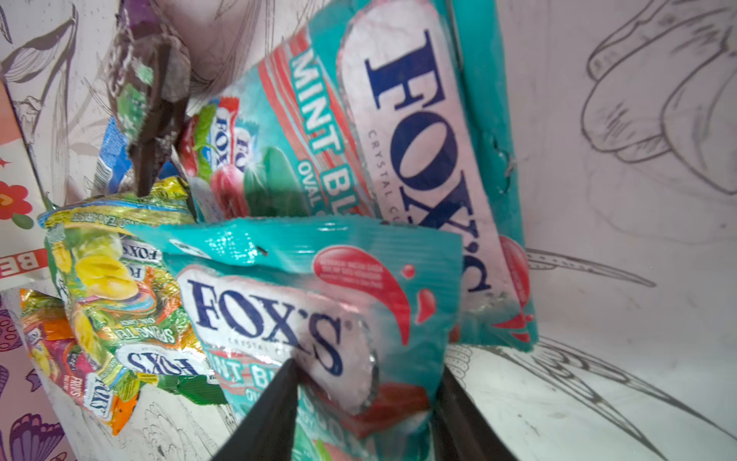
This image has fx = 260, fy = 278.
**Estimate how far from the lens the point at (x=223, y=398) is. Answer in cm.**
19.4cm

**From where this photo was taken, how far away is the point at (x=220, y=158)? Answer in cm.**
10.8cm

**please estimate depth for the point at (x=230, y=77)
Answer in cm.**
14.3cm

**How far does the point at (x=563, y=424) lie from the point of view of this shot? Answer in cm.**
10.4cm

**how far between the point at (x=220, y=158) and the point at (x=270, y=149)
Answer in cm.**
2.8cm

